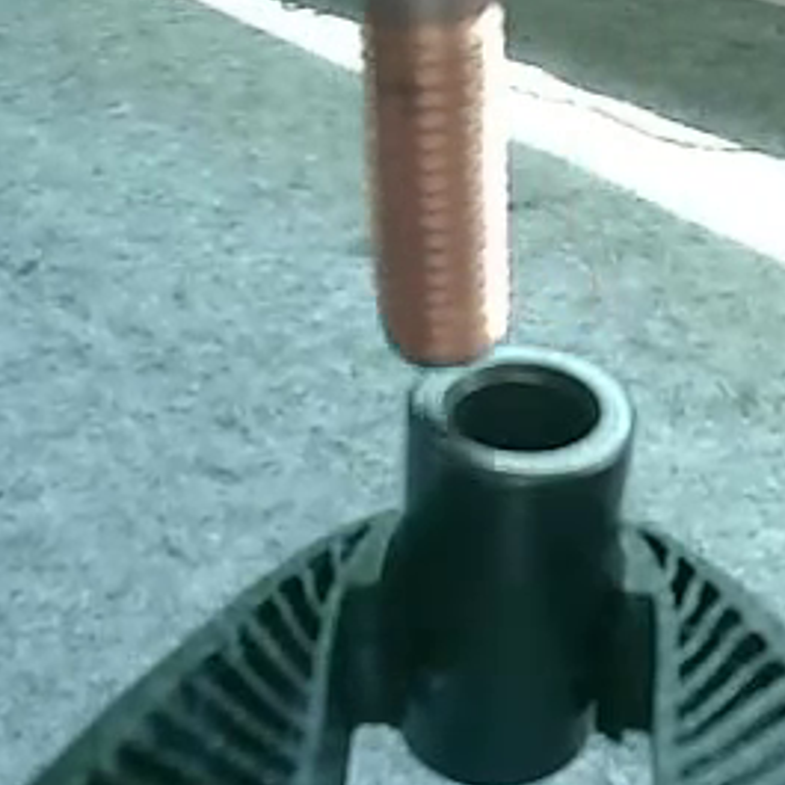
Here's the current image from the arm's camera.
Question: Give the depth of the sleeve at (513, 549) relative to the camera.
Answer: Depth: 4.3 in.

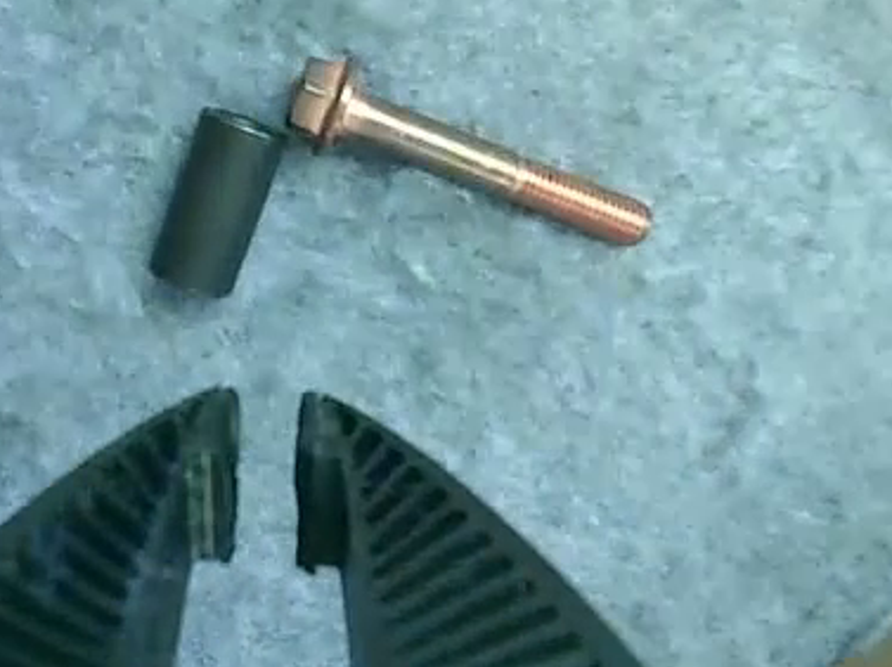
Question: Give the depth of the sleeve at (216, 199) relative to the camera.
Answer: Depth: 8.1 in.

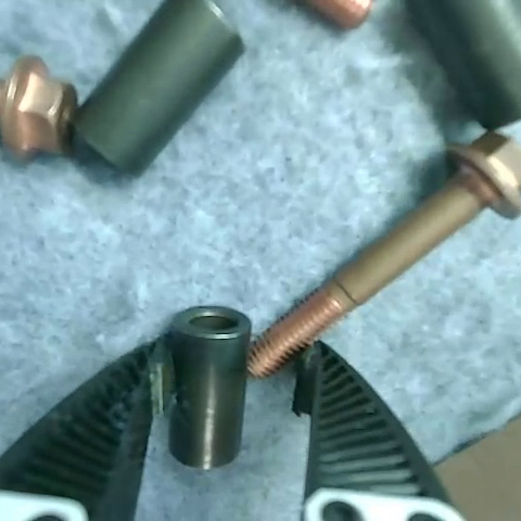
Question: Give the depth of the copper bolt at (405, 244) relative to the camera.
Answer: Depth: 4.3 in.

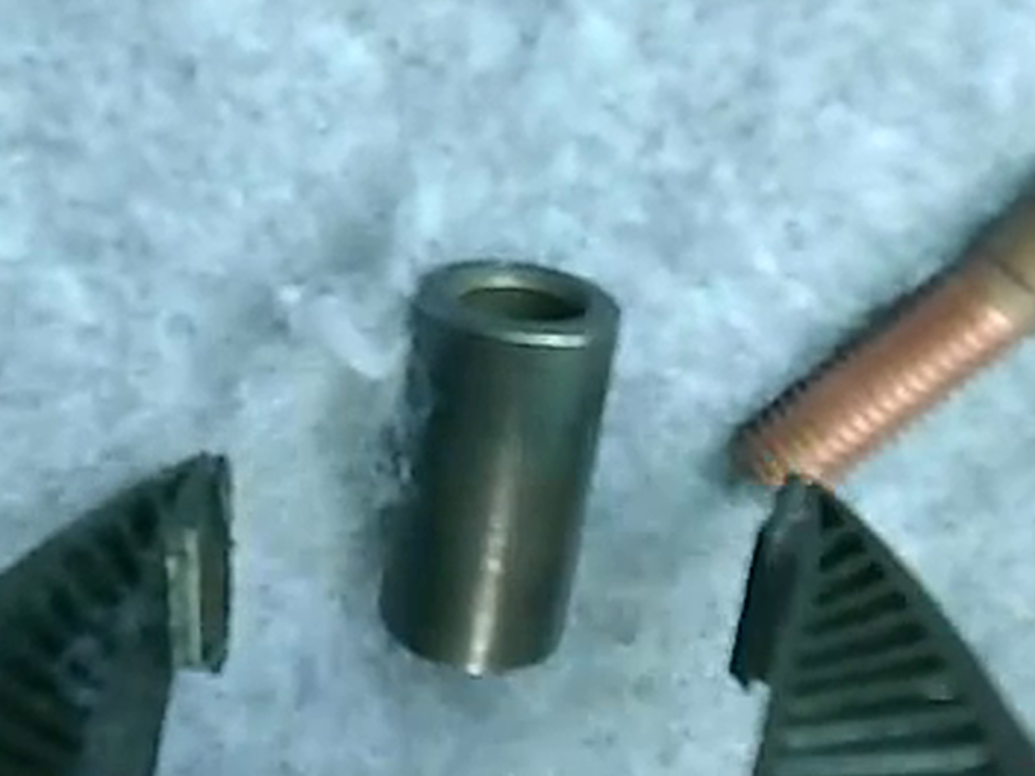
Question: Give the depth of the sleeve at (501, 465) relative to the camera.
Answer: Depth: 4.4 in.

